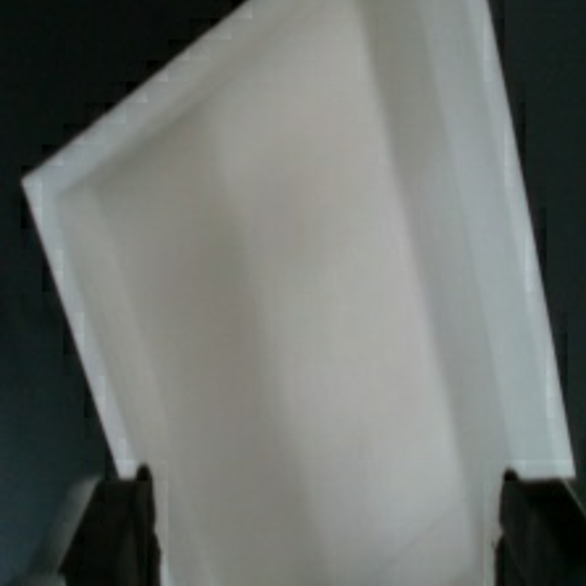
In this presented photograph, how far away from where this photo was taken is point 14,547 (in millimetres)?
200

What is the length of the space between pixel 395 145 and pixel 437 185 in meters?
0.023

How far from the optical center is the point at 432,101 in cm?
19.0

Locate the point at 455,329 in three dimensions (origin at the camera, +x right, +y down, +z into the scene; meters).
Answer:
(0.080, 0.010, 0.202)

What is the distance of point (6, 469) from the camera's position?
19.5cm

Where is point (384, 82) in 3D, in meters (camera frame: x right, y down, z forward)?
(0.041, -0.053, 0.186)

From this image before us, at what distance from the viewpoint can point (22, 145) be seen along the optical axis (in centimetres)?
17.9

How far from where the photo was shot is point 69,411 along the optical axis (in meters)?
0.194

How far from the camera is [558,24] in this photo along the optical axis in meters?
0.191

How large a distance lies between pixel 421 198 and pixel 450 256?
0.022 meters

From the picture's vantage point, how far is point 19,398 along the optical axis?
19.2 cm

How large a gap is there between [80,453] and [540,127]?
0.234 metres

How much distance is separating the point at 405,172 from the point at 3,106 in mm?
175

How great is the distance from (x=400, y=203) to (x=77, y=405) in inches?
6.25

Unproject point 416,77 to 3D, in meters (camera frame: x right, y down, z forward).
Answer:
(0.056, -0.055, 0.188)

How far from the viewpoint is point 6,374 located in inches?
7.48

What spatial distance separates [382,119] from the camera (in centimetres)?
18.8

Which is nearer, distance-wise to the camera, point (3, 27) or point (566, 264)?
point (3, 27)
